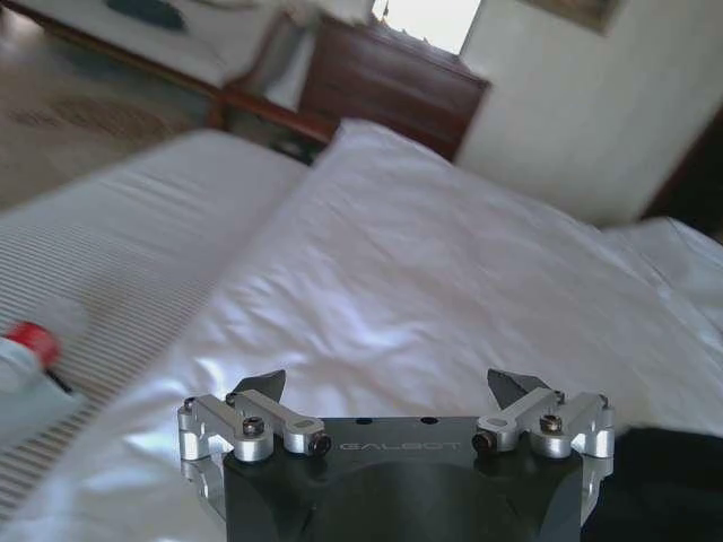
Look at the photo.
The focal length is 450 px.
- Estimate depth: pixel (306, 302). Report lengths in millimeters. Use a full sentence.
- The depth of pixel (306, 302) is 577 mm.
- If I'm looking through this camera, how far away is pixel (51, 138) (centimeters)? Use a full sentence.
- Pixel (51, 138) lies at roughly 199.1 cm from the camera.
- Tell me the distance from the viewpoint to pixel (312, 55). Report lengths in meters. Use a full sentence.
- Looking through the camera, pixel (312, 55) is about 2.729 m away.
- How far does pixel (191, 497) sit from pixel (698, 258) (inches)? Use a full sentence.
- From pixel (698, 258) to pixel (191, 497) it is 56.9 in.
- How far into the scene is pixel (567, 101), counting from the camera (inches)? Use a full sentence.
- In this image, the depth of pixel (567, 101) is roughly 119.1 in.
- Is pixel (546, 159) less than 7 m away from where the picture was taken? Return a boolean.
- true
